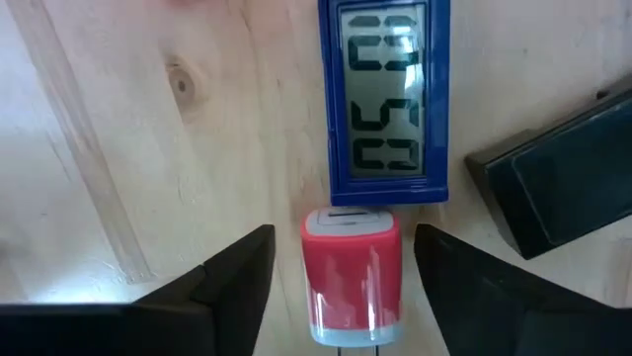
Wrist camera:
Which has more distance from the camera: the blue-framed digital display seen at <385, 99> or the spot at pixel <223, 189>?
That would be the spot at pixel <223, 189>.
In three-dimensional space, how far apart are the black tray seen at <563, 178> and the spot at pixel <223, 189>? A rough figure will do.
Around 105 millimetres.
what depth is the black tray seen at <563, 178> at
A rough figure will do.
Approximately 89 millimetres.
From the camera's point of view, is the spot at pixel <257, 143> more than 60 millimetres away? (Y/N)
Y
